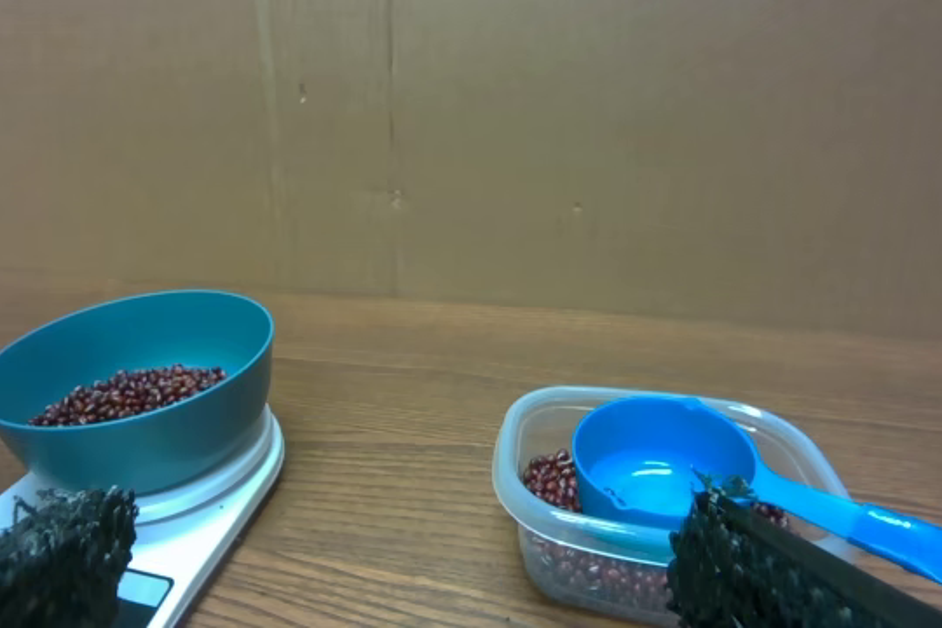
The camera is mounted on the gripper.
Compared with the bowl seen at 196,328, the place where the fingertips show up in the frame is lower.
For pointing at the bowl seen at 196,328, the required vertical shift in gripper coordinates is down.
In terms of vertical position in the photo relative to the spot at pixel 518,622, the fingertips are further up.
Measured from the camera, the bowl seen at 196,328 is 418 mm away.
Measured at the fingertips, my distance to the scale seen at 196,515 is 269 mm.
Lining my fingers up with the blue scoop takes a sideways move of 137 mm to the right.
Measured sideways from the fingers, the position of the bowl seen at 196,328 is 161 mm to the left.
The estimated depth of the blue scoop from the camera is 327 mm.
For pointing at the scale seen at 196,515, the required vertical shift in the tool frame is down.
